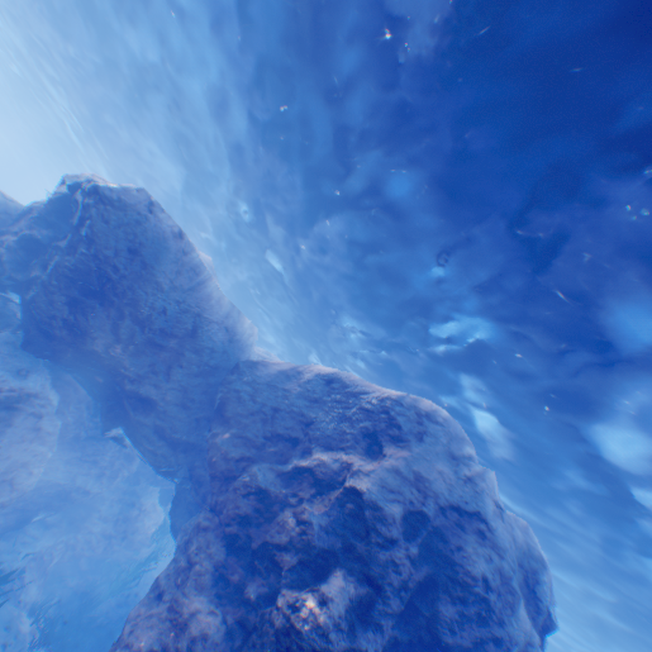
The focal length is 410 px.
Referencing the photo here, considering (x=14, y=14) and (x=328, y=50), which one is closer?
(x=328, y=50)

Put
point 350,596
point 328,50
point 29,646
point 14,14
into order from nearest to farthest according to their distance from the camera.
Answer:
point 350,596 → point 328,50 → point 29,646 → point 14,14

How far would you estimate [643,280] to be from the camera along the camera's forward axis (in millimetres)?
6443

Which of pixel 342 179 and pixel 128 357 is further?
pixel 342 179

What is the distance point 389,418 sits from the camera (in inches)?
312

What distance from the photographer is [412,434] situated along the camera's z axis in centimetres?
767

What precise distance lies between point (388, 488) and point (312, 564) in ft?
5.38

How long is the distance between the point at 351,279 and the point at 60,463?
9.68 m

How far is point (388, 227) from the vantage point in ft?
33.6

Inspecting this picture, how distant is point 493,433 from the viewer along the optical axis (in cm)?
1263

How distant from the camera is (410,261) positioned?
34.2 ft

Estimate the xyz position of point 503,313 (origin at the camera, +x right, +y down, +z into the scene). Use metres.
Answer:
(4.07, -0.30, 9.16)

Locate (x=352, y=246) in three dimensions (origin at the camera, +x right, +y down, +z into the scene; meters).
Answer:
(0.80, -2.37, 11.94)

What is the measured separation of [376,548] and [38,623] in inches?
488

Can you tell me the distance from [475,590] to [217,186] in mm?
15558

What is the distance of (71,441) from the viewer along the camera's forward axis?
11.0 m

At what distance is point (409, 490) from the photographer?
6828mm

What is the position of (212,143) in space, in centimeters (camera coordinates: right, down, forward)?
(-405, -652, 1445)

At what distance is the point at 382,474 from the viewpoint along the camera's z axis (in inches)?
272

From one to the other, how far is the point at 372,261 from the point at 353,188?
2.25m

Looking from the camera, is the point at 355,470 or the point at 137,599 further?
the point at 137,599

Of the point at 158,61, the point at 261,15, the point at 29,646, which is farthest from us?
the point at 158,61

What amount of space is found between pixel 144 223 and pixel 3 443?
531 centimetres
